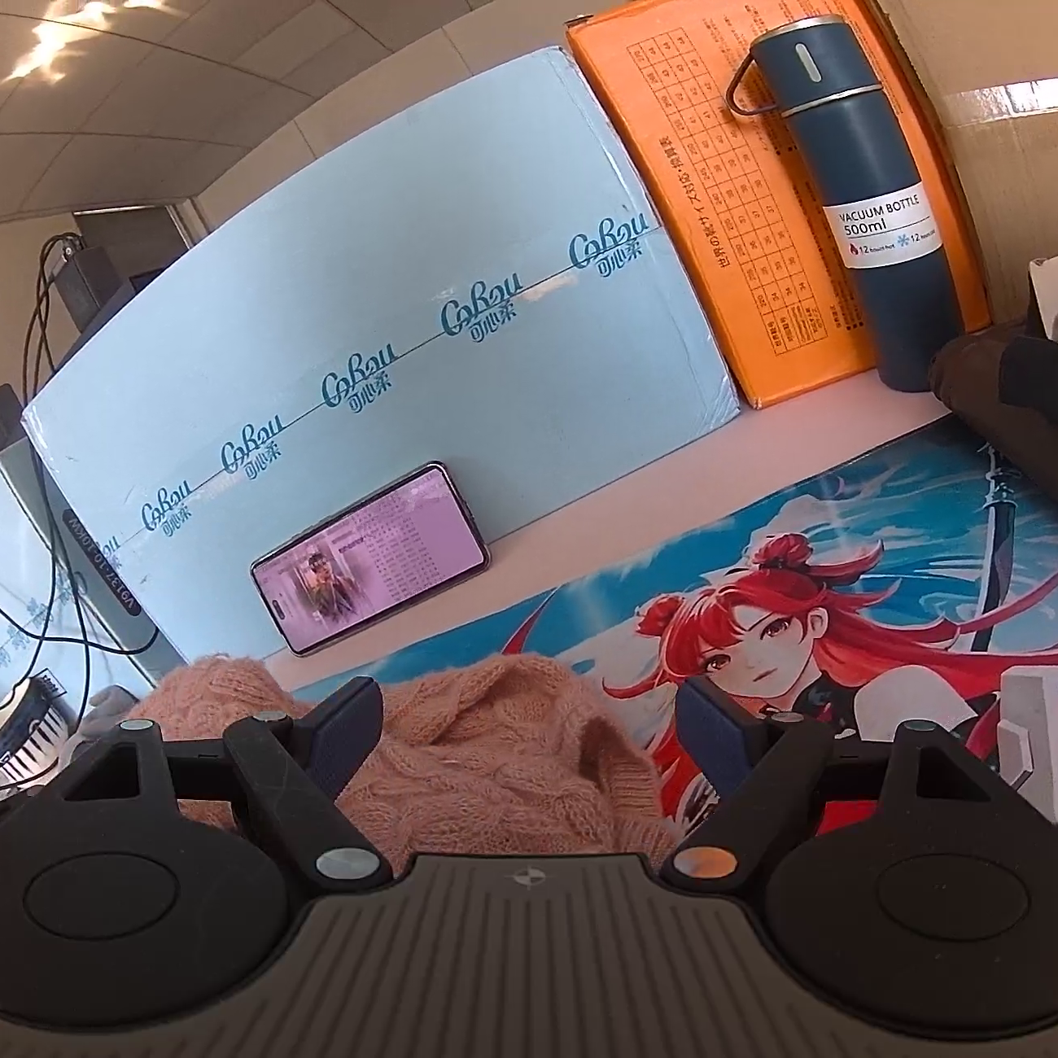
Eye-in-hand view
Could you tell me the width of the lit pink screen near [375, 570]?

67 mm

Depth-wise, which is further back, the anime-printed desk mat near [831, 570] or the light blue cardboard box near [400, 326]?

the light blue cardboard box

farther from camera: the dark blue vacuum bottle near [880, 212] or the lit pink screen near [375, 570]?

the lit pink screen

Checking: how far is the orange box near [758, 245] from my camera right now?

330 mm

